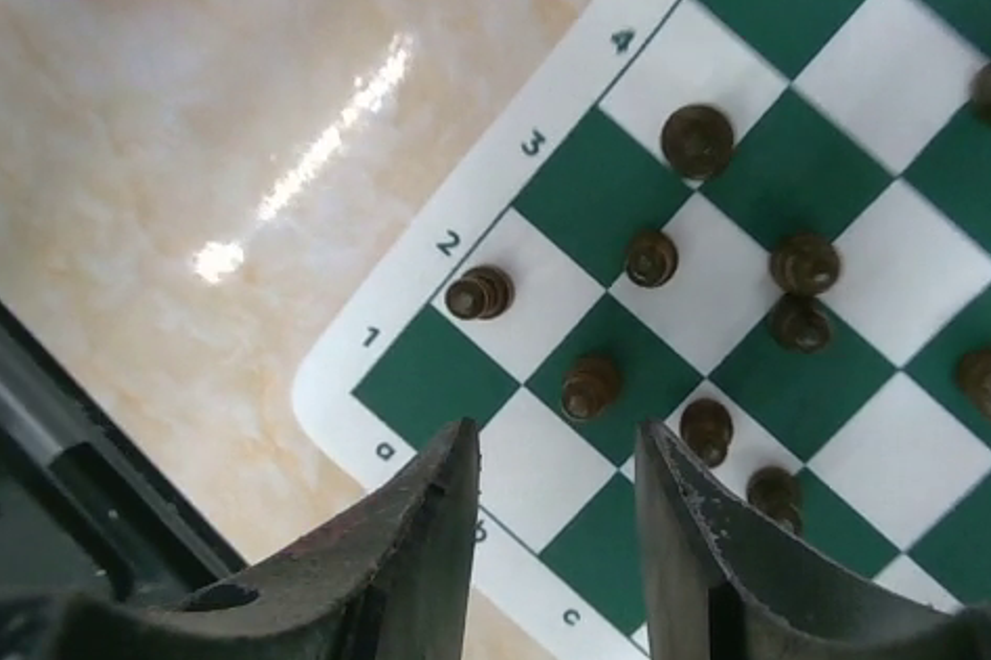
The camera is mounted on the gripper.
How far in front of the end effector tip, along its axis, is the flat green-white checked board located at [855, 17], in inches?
4.7 inches more.
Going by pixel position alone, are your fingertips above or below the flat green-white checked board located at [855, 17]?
The fingertips appear below the flat green-white checked board located at [855, 17] in the camera image.
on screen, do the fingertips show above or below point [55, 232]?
In the picture, the fingertips are below point [55, 232].
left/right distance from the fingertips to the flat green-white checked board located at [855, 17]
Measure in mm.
Around 77 millimeters right.
